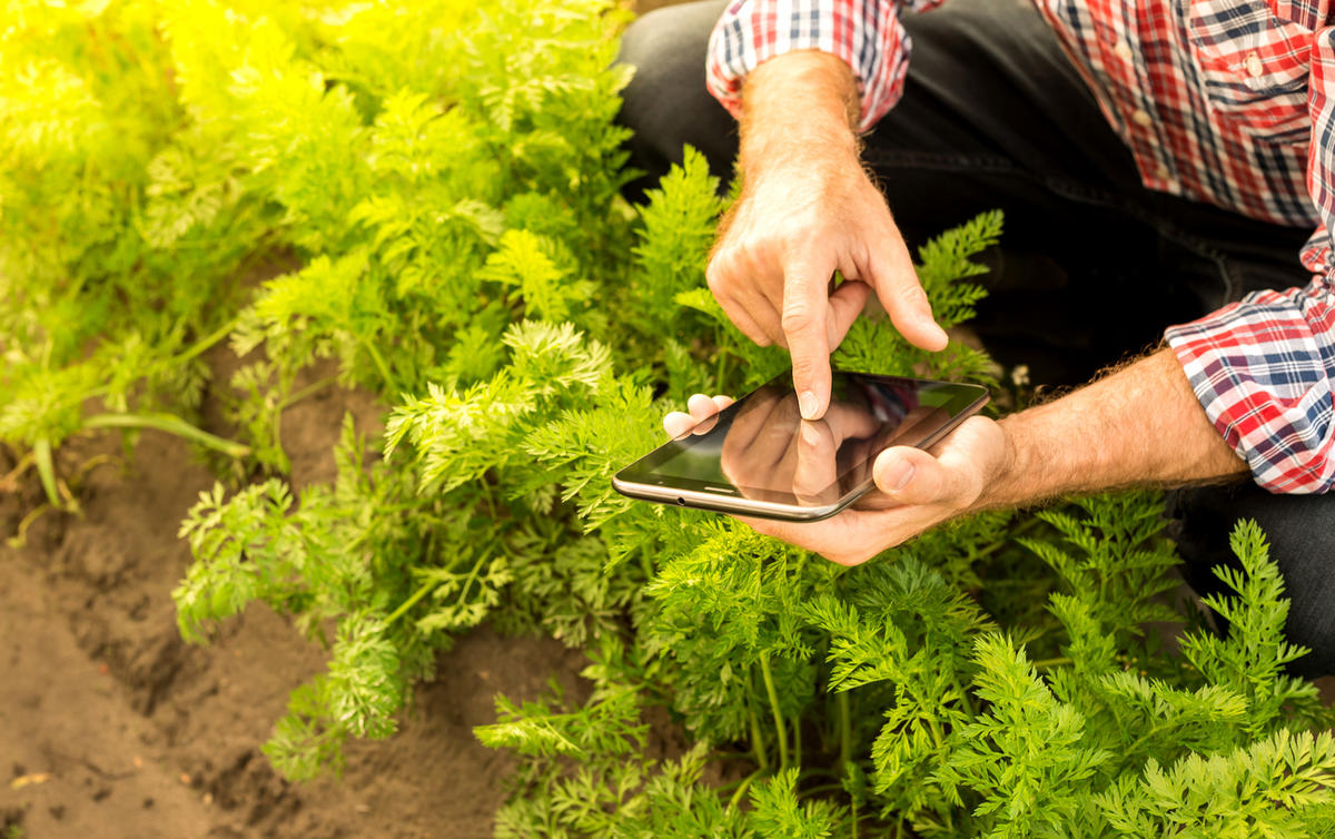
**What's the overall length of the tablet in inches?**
About 8.1 inches.

